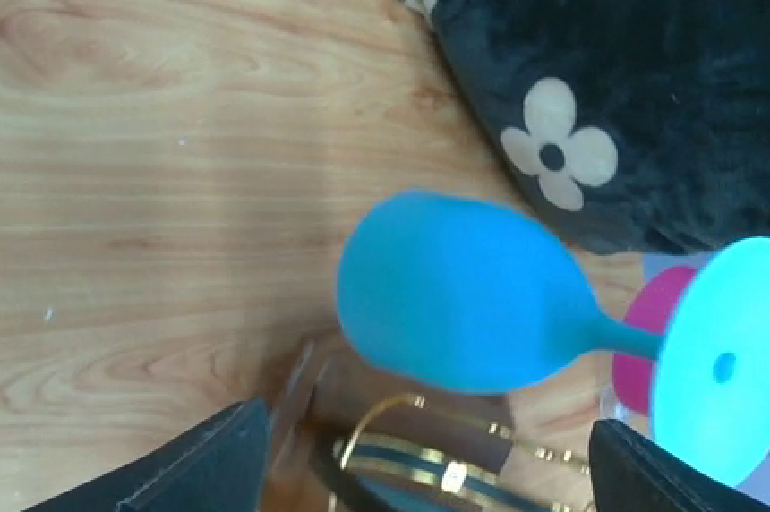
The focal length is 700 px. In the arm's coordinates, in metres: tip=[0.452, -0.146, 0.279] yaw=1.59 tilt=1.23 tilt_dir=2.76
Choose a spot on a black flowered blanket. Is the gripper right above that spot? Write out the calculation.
Black flowered blanket: at (692, 72)
Spot straight below the gripper: (14, 428)
Gap right in the picture ≈ 0.323 m
Gap up in the picture ≈ 0.249 m
Picture right, in the arm's axes = (cos(yaw), sin(yaw)) = (cos(1.59), sin(1.59)) = (-0.019, 1.000)
Picture up, in the arm's axes = (-sin(yaw), cos(yaw)) = (-1.000, -0.019)
Move = gap right × picture right + gap up × picture up = 0.323 × (-0.019, 1.000) + 0.249 × (-1.000, -0.019) = (-0.255, 0.318) m
Target = tip + move = (0.452, -0.146) + (-0.255, 0.318) = (0.197, 0.172) m
Distance to move = √((-0.255)² + 0.318²) = 0.408 m
Lined up (within 0.02 m)? 0.408 ≥ 0.02, so no
